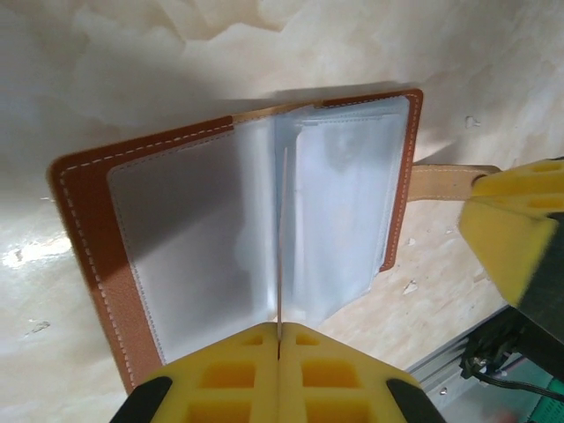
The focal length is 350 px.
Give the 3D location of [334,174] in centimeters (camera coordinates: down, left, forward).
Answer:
(-1.6, -2.4, 14.2)

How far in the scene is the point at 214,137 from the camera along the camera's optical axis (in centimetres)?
12.2

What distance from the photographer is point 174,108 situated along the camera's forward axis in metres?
0.114

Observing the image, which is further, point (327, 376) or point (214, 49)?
point (214, 49)

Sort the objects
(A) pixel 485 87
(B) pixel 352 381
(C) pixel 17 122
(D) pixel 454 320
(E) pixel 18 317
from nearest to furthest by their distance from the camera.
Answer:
1. (B) pixel 352 381
2. (C) pixel 17 122
3. (E) pixel 18 317
4. (A) pixel 485 87
5. (D) pixel 454 320

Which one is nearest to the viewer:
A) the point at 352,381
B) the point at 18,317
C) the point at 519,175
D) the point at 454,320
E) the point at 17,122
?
the point at 352,381

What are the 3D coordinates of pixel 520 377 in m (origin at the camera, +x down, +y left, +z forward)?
(0.233, -0.349, 0.490)

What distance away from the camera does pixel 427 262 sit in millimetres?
242

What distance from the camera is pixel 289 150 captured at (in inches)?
5.15

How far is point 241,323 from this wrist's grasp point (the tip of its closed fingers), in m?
0.076

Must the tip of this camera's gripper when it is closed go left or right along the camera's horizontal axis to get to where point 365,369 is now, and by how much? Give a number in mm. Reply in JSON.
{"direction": "right", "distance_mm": 16}

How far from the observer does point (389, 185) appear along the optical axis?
167 mm

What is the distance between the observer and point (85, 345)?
0.134 metres

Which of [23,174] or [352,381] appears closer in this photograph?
[352,381]

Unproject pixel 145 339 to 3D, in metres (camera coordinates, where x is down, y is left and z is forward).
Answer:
(0.050, 0.052, 0.139)

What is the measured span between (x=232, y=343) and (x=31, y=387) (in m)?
0.105

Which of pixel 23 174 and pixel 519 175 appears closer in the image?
pixel 23 174

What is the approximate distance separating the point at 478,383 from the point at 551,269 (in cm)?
41.0

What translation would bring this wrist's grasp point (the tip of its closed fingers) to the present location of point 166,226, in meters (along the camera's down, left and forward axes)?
(-0.030, 0.040, 0.031)

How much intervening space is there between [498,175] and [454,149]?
0.168 feet

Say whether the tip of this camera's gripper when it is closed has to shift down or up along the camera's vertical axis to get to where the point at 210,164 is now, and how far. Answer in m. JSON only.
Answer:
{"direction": "up", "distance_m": 0.052}

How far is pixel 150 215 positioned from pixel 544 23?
0.771 ft

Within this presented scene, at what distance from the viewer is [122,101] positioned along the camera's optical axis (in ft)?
0.346

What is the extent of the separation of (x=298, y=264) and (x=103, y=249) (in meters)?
0.077

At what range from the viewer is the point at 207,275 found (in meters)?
0.142

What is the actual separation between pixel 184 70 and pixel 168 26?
1.3 cm

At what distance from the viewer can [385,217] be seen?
0.176 meters
